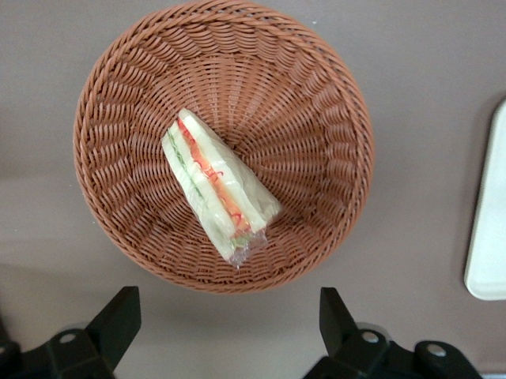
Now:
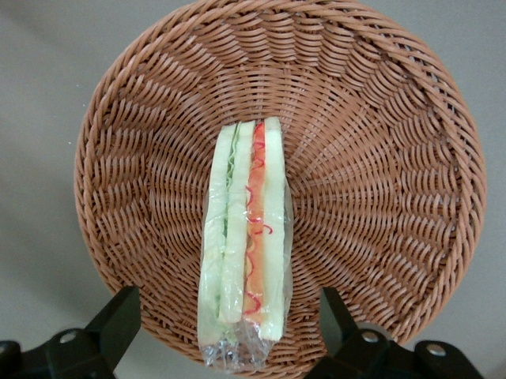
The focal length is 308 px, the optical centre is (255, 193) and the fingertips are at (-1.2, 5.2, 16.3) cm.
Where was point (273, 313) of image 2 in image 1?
[249, 213]
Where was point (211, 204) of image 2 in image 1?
[182, 186]
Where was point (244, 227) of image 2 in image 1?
[207, 183]
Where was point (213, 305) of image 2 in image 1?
[218, 235]
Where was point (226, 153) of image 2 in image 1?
[172, 152]
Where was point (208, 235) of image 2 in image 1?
[191, 202]
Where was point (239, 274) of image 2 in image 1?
[222, 210]
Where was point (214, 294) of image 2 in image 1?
[215, 230]
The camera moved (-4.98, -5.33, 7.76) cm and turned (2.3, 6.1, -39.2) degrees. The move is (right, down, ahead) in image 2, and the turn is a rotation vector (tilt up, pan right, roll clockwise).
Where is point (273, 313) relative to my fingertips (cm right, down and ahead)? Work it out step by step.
Same point in image 1: (249, 213)
Lens distortion: small
Corrected for the turn = (249, 213) rotated by (-2.3, -6.1, 39.2) degrees = (203, 205)
Disparity in y = 205 - 313 = -108 px
Pixels from centre = 205 - 193 = 12 px
Depth = (focal length * move down - pixels from centre * move ahead) / disparity = (308 * (-5.33) - 12 * 7.76) / (-108) = (-1641.64 - 93.12) / (-108) = -1734.76 / (-108) = 16.1 cm
Right of the camera = (x - centre x) * depth / focal length = (273 - 255) * 16.1 / 308 = 0.9 cm
Down from the camera = (y - centre y) * depth / focal length = (313 - 193) * 16.1 / 308 = 6.3 cm
From the fingertips = (right, down, depth) - fingertips = (0.9, 6.3, 16.1) - (-1.2, 5.2, 16.3) = (2.1, 1.1, -0.2) cm
Is that point where the fingertips would close? maybe
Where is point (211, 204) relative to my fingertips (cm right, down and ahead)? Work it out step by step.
Same point in image 1: (182, 186)
Lens distortion: small
Corrected for the turn = (182, 186) rotated by (-2.3, -6.1, 39.2) degrees = (167, 141)
Disparity in y = 141 - 204 = -63 px
Pixels from centre = 141 - 193 = -52 px
Depth = (focal length * move down - pixels from centre * move ahead) / disparity = (308 * (-5.33) - (-52) * 7.76) / (-63) = (-1641.64 - (-403.52)) / (-63) = -1238.12 / (-63) = 19.7 cm
Right of the camera = (x - centre x) * depth / focal length = (211 - 255) * 19.7 / 308 = -2.8 cm
Down from the camera = (y - centre y) * depth / focal length = (204 - 193) * 19.7 / 308 = 0.7 cm
From the fingertips = (right, down, depth) - fingertips = (-2.8, 0.7, 19.7) - (-1.2, 5.2, 16.3) = (-1.6, -4.5, 3.4) cm
Is that point where the fingertips would close? no
